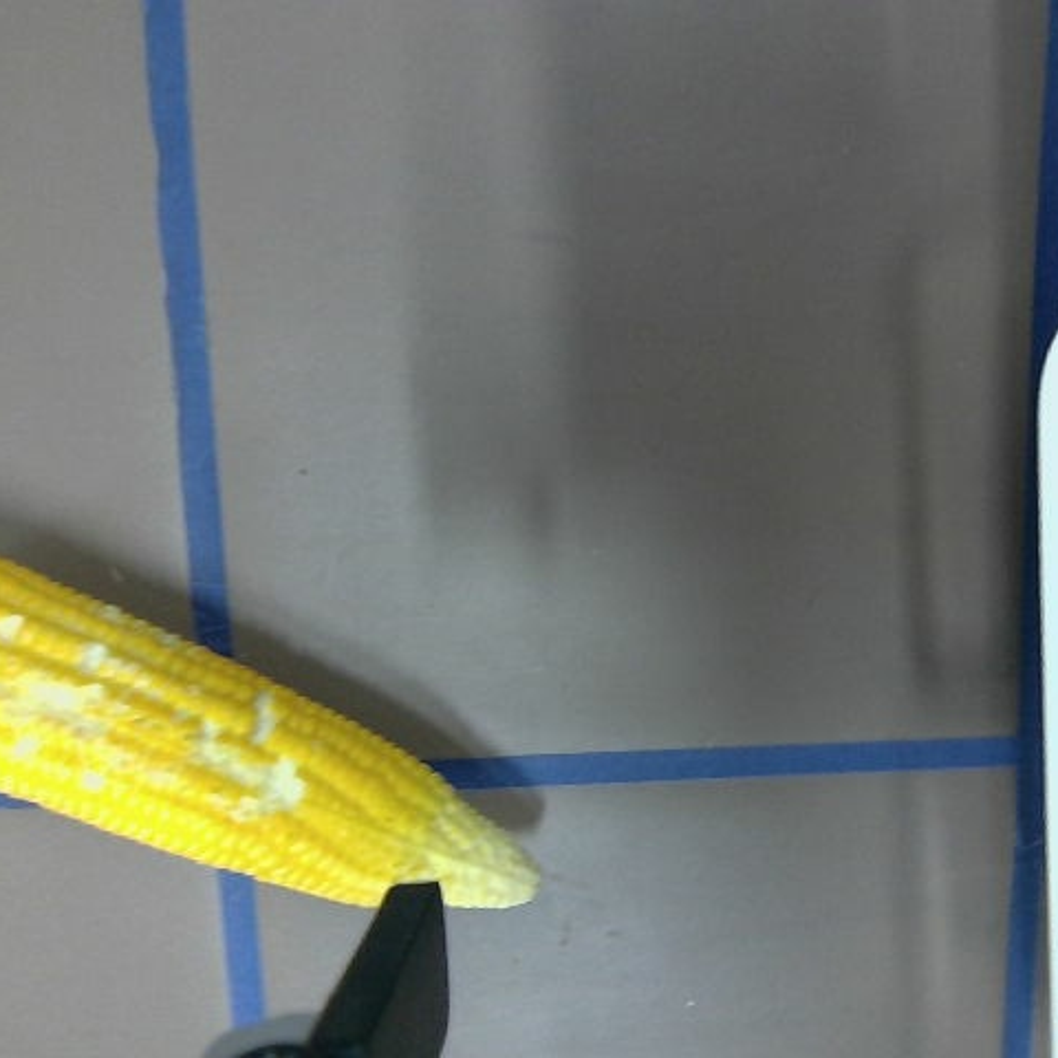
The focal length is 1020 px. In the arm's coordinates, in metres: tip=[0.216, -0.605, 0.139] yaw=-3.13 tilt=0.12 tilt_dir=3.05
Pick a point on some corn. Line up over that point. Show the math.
Corn: at (98, 717)
Spot straight below the gripper: (657, 664)
Error right in the image ≈ -0.140 m
Error up in the image ≈ 0.005 m (measured parallel to the ground, though from here the point appears below the landing spot)
Image right, in the arm's axes = (cos(yaw), sin(yaw)) = (cos(-3.13), sin(-3.13)) = (-1.000, -0.012)
Image up, in the arm's axes = (-sin(yaw), cos(yaw)) = (0.012, -1.000)
Move = error right × image right + error up × image up = -0.140 × (-1.000, -0.012) + 0.005 × (0.012, -1.000) = (0.140, -0.003) m
New position = tip + move = (0.216, -0.605) + (0.140, -0.003) = (0.356, -0.608) m
Distance to move = √(0.140² + (-0.003)²) = 0.140 m
Already lined up (within 0.02 m)? 0.140 ≥ 0.02, so no
